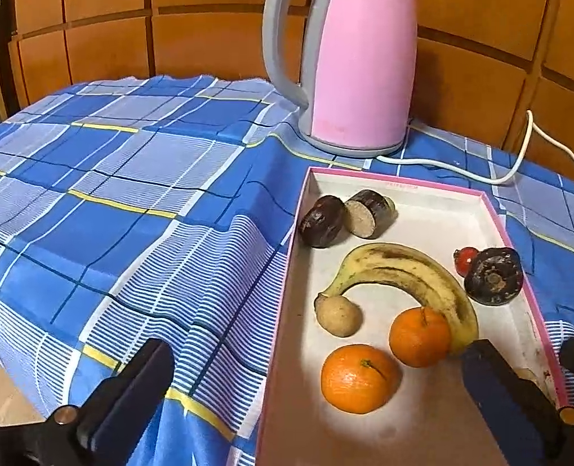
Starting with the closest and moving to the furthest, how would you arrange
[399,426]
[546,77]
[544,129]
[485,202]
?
[399,426] → [485,202] → [546,77] → [544,129]

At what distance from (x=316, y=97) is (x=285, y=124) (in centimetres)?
6.9

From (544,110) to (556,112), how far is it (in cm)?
2.3

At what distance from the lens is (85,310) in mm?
227

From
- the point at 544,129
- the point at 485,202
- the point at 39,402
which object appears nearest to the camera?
the point at 39,402

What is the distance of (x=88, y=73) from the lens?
0.783 metres

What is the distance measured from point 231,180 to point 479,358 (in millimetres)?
319

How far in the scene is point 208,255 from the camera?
281 mm

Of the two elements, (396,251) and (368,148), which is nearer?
(396,251)

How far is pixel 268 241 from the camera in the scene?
0.940 ft

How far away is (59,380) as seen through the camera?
0.193 metres

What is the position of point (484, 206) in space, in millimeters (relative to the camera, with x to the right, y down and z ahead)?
(200, -28, 311)

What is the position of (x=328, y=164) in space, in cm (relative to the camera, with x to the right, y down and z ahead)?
(4.7, -8.0, 39.8)

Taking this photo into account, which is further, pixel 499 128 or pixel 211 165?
pixel 499 128

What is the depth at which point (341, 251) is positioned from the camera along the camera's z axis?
0.943 ft

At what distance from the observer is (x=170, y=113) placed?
524mm

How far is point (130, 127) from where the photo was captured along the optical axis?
482 mm

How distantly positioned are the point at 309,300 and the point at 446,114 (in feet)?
1.435

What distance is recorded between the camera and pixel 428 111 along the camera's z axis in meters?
0.520

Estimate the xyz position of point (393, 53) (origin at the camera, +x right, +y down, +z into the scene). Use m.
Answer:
(0.114, -0.201, 0.335)

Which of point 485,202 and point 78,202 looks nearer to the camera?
point 485,202

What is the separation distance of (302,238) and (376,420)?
0.505 ft

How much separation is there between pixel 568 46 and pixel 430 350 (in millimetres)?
521
